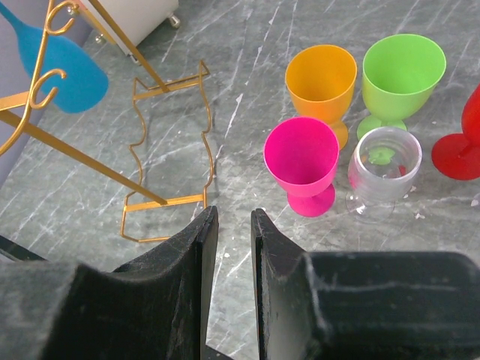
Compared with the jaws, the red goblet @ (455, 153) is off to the right.
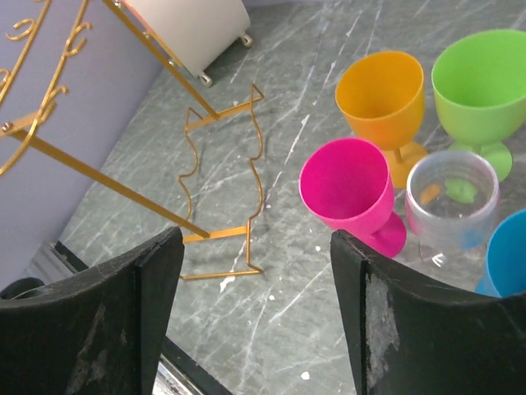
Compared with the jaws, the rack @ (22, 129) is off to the left.
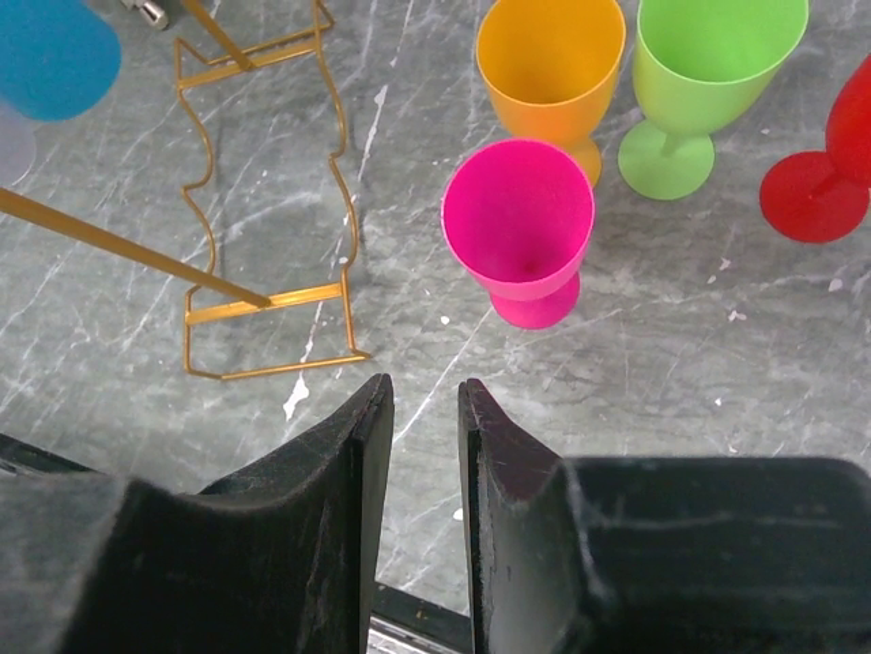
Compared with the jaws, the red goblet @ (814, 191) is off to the right.
